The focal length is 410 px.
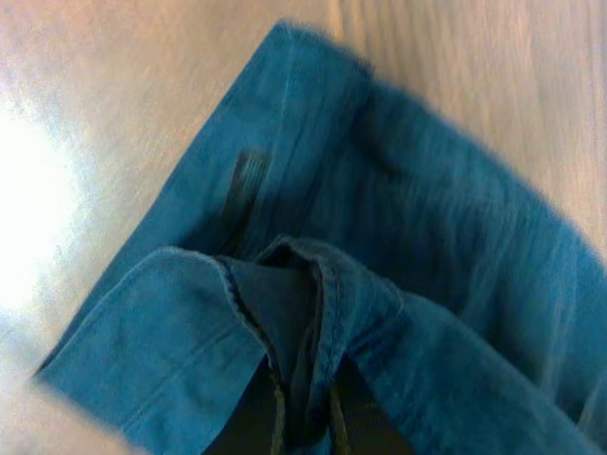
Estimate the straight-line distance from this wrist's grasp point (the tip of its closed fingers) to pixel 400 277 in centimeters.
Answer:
15.9

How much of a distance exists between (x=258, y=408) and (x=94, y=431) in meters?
0.17

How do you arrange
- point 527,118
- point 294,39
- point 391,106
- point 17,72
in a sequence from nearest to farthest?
point 17,72, point 294,39, point 391,106, point 527,118

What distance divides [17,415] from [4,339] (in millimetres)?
37

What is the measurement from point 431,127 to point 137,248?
0.17 metres

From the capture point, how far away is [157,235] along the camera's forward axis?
19.0cm

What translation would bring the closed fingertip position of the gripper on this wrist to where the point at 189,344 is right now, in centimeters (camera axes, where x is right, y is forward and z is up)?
(-5.6, 10.4, -2.3)

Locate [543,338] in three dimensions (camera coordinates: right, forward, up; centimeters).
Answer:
(17.4, 29.4, -8.0)

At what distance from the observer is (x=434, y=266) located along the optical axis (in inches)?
9.89

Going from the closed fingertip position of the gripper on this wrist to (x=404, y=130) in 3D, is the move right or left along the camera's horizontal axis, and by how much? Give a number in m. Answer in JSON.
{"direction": "right", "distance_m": 0.057}

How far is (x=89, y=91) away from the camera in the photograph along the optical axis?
0.18 meters

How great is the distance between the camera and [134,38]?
0.18m

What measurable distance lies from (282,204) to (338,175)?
36mm

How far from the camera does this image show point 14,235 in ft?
0.58

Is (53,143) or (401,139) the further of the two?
(401,139)

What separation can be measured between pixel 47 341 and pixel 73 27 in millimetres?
139

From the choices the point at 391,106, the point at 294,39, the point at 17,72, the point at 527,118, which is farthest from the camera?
the point at 527,118

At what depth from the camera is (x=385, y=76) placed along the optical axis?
0.23m

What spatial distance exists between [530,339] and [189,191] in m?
0.26

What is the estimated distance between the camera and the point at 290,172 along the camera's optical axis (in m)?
0.21

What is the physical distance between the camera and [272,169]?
203mm

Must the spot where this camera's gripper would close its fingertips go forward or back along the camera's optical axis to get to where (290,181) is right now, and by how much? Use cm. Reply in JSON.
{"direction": "forward", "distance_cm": 11.3}

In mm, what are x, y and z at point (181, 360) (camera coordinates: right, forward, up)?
(-60, 201, -65)

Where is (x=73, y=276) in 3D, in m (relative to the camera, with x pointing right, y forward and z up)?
(-0.104, 0.186, -0.022)

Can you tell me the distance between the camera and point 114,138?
0.608 feet

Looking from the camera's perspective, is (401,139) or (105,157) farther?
(401,139)
